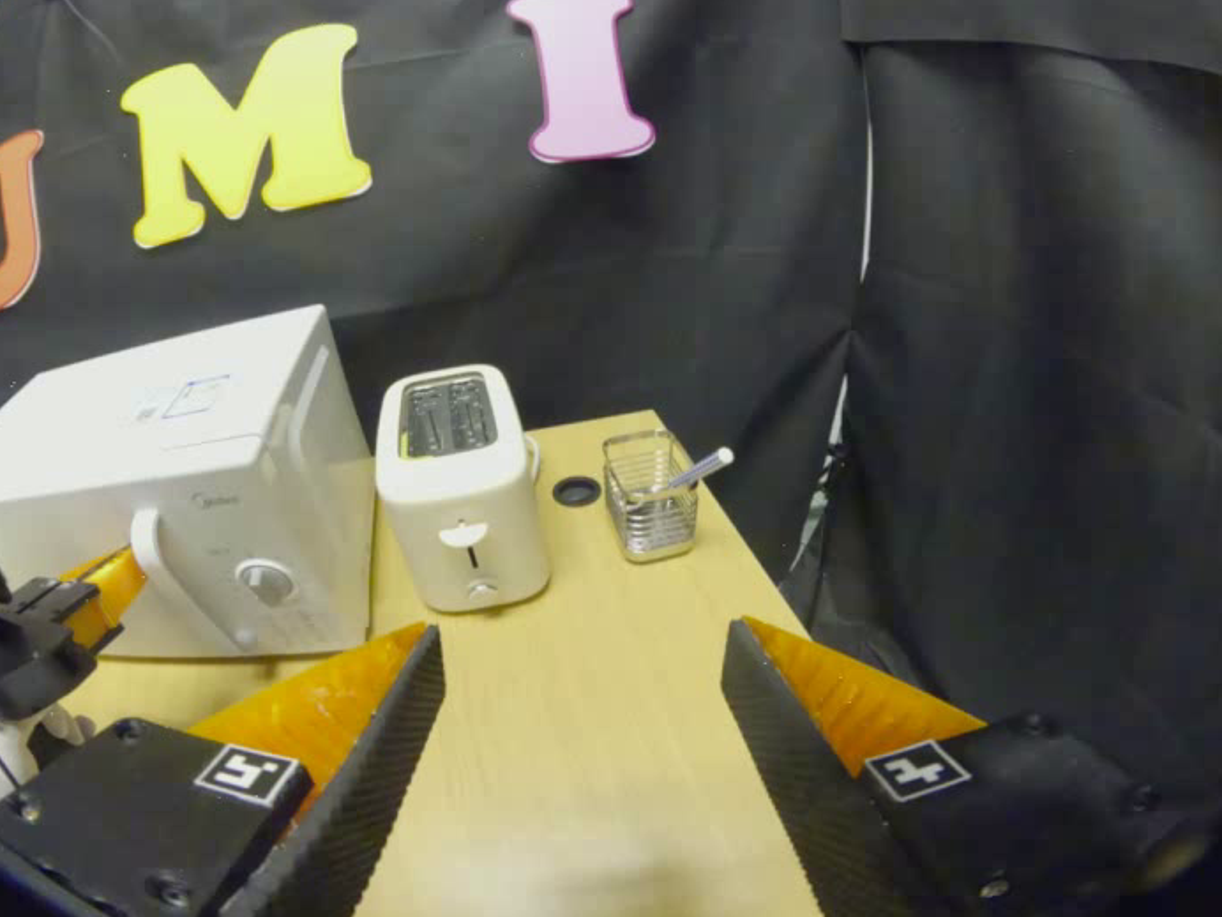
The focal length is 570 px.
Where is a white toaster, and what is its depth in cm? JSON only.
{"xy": [456, 456], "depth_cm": 46.1}
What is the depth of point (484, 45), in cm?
59.4
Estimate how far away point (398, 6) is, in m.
0.545
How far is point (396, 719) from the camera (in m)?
0.101
